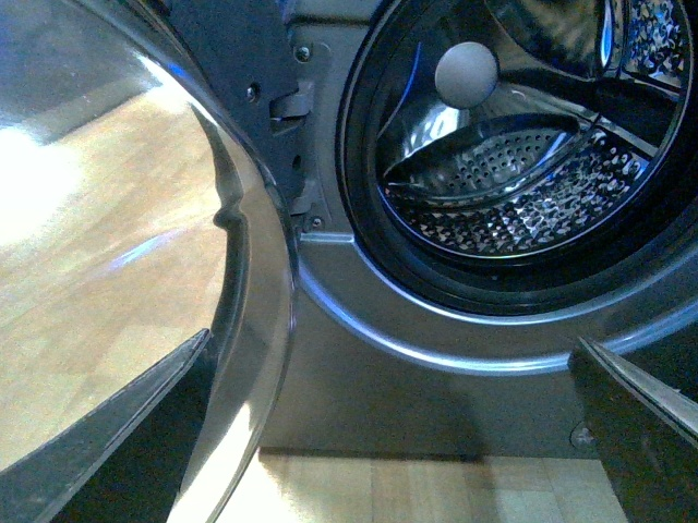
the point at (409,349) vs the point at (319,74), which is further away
The point at (409,349).
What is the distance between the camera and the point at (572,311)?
Around 49.1 centimetres.
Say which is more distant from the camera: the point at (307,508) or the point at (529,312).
The point at (307,508).
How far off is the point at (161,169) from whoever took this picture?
Around 19.3 centimetres.
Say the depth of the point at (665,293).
Around 46.2 centimetres.
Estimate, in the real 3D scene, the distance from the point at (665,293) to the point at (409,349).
Around 28.2 centimetres.
